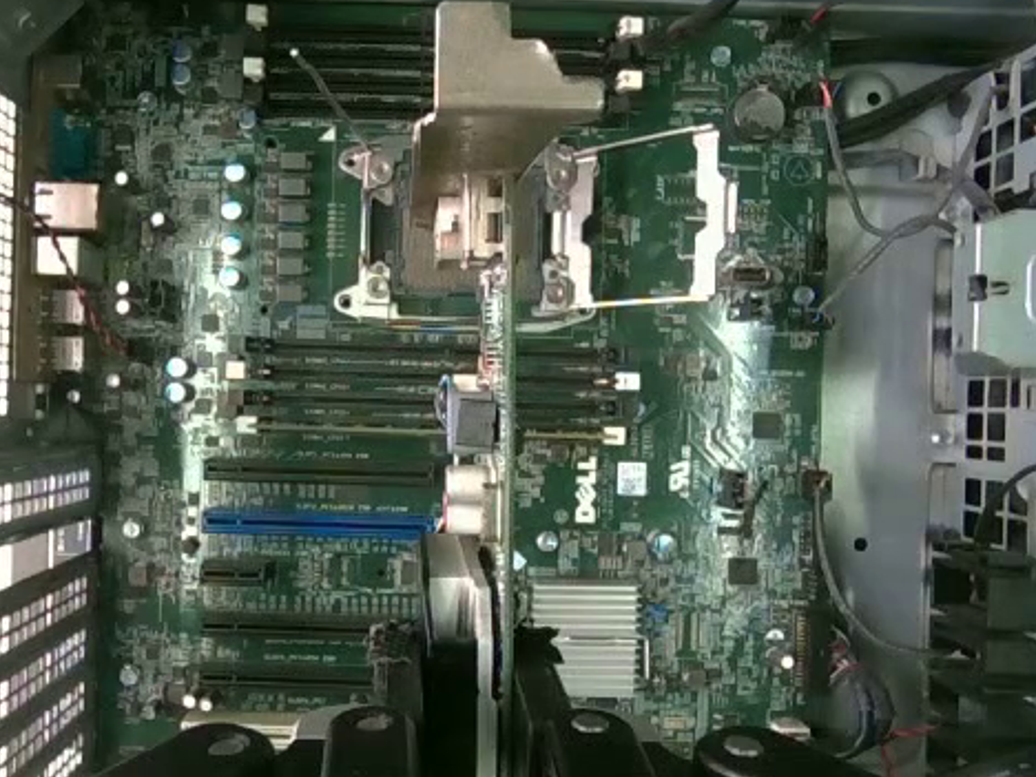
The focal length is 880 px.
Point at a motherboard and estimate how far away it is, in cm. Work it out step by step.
Pixel: (291, 390)
Opposite edges: (54, 380), (817, 380)
Size in pixels = 817 - 54 = 763 px
True size ~ 29.4 cm
Distance from the camera = focal length * true size / size in pixels = 880 * 29.4 / 763 = 33.9 cm
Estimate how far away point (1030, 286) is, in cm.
25.8
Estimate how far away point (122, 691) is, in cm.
34.1
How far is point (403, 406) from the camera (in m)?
0.338
